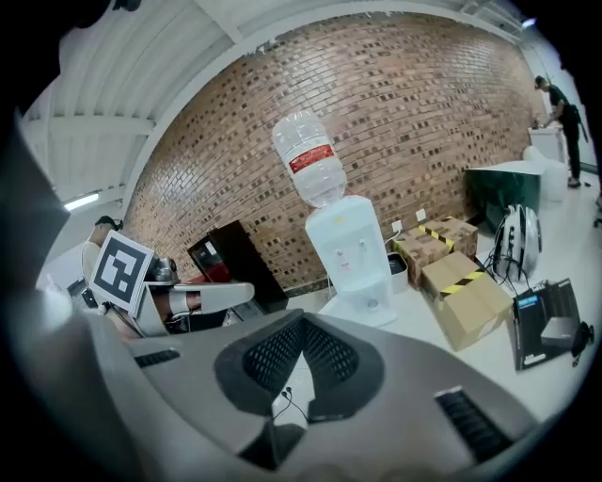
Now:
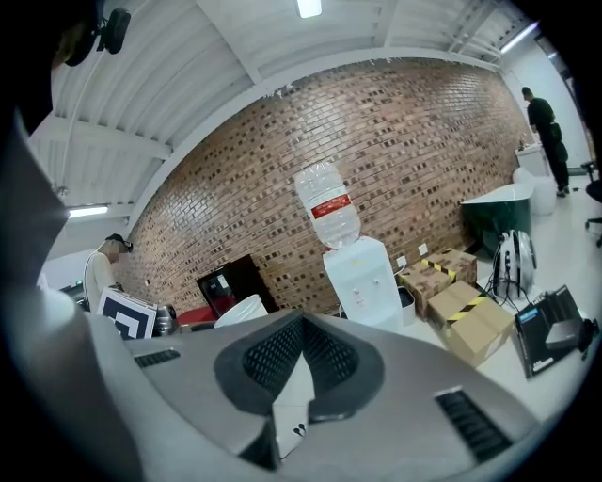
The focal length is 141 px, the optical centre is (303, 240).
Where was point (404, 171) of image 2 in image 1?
[403, 129]
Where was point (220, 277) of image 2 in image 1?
[208, 244]
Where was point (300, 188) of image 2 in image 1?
[277, 142]
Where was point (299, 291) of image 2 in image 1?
[290, 255]
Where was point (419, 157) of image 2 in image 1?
[420, 115]
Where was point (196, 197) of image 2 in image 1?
[181, 167]
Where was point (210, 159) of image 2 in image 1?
[192, 126]
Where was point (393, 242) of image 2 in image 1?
[389, 205]
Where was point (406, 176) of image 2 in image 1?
[405, 134]
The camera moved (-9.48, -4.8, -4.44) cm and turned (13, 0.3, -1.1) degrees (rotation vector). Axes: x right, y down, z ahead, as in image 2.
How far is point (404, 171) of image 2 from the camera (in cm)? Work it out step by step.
Match in image 1: (403, 129)
Lens distortion: too large to triangulate
Estimated depth ≈ 97.6 cm
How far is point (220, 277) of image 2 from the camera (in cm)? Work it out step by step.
Match in image 1: (208, 244)
Lens distortion: too large to triangulate
Estimated depth ≈ 94.0 cm
